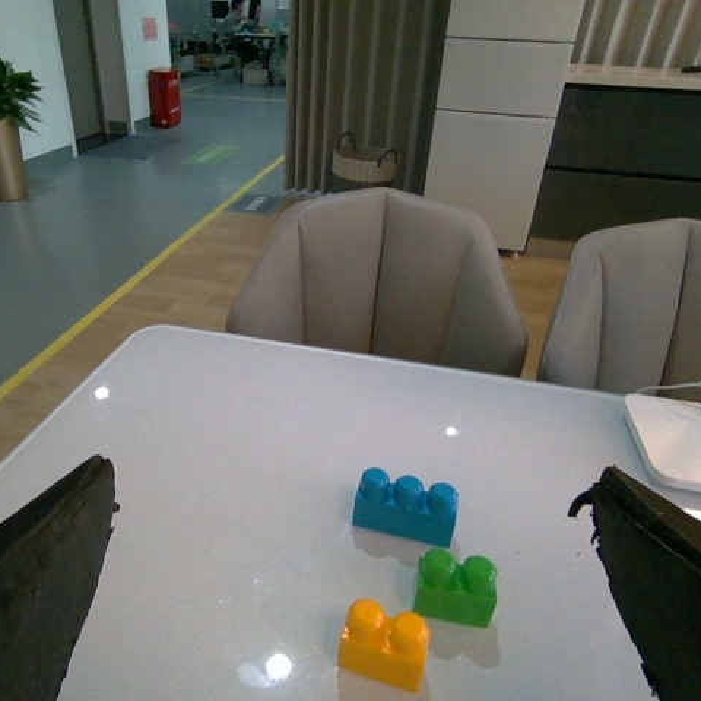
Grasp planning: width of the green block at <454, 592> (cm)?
About 6.1 cm.

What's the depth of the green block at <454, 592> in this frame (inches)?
About 18.3 in.

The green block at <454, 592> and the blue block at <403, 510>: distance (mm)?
About 95 mm.

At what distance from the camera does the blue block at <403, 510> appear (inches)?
About 21.4 in.

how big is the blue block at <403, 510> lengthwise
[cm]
About 9.0 cm.

